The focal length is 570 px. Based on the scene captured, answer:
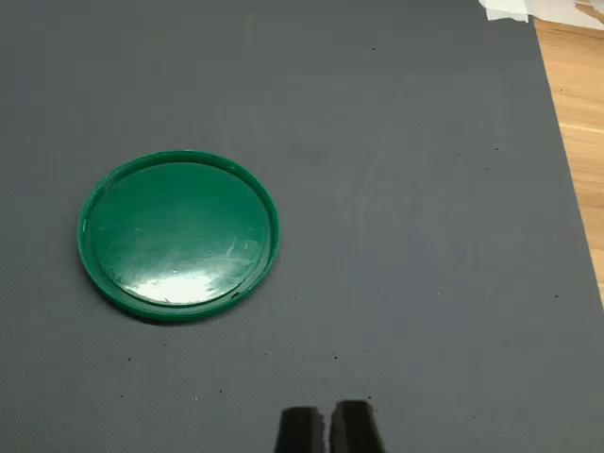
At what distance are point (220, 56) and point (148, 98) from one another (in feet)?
0.177

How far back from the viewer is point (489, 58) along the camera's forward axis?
37.0cm

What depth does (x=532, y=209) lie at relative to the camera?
30.3cm

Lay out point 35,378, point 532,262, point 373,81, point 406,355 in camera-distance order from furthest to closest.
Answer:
point 373,81, point 532,262, point 406,355, point 35,378

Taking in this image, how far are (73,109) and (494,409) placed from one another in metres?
0.245

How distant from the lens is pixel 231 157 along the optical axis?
0.293m

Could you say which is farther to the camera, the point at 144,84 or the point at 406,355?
the point at 144,84

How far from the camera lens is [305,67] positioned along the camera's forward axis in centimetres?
34.1

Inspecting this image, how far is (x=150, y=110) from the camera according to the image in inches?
11.94

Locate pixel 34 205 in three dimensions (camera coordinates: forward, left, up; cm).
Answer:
(26.1, 12.1, 1.0)

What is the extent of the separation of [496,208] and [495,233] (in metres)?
0.017

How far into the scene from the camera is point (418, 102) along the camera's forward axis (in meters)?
0.337

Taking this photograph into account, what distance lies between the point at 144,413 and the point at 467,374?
132mm

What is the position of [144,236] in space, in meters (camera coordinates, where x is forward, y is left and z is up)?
(0.255, 0.070, -0.004)

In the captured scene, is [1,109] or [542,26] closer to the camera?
[1,109]

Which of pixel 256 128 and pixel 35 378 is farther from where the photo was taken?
pixel 256 128

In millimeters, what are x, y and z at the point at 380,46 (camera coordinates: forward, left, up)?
(362, -49, 114)

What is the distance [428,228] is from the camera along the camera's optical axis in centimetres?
28.5

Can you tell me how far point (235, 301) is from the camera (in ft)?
0.796

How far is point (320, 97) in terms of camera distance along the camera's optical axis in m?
0.328

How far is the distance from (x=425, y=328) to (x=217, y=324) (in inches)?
3.57

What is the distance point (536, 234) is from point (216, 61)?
0.200 m

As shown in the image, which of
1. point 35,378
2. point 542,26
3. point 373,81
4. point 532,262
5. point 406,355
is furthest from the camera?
point 542,26
